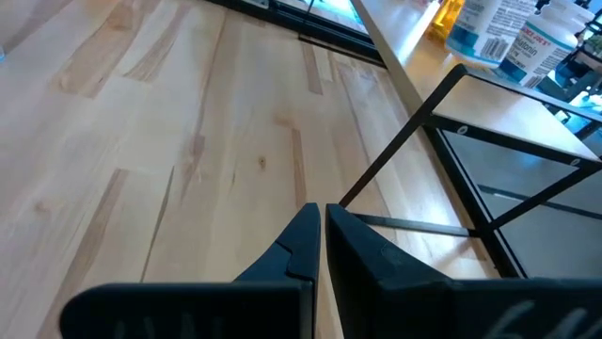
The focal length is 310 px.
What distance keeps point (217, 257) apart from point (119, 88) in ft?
0.70

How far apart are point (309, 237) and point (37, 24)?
17.03 inches

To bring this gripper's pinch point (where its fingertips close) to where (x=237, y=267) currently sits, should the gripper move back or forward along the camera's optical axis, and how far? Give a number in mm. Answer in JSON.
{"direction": "forward", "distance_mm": 130}

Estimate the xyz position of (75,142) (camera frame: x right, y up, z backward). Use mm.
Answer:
(-190, 23, -260)

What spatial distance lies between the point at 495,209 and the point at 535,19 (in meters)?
0.22

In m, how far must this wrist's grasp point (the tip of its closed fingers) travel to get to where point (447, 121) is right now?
0.15

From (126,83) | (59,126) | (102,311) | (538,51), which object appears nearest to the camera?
(102,311)

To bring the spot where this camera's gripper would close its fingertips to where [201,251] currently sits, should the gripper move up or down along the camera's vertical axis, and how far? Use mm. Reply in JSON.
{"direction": "down", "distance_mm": 45}

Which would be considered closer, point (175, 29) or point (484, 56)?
point (484, 56)

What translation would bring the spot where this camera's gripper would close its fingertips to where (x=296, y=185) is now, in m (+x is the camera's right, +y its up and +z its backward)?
(-0.013, 0.001, -0.210)

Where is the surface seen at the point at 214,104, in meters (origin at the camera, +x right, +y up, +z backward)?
(-0.098, 0.076, -0.359)

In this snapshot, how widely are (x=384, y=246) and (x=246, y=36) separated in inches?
19.66

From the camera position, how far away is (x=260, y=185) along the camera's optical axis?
302 millimetres

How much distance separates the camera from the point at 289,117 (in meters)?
0.40

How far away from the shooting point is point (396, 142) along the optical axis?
231 mm

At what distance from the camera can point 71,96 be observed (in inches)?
11.41

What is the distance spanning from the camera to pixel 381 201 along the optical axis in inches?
13.84

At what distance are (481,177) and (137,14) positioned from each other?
1.746 ft

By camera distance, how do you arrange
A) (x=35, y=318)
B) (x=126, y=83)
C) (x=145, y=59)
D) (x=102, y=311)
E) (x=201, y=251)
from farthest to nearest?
1. (x=145, y=59)
2. (x=126, y=83)
3. (x=201, y=251)
4. (x=35, y=318)
5. (x=102, y=311)

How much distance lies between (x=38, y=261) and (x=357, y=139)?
34.6cm

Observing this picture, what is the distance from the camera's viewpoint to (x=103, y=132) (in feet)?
0.91

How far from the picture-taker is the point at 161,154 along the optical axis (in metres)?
0.28

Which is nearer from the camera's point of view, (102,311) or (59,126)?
(102,311)

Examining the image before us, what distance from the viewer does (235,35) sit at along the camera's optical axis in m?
0.49

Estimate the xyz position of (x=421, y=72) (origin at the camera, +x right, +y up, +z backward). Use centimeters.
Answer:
(10.2, 8.0, -25.4)

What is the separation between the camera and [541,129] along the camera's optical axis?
10.56 inches
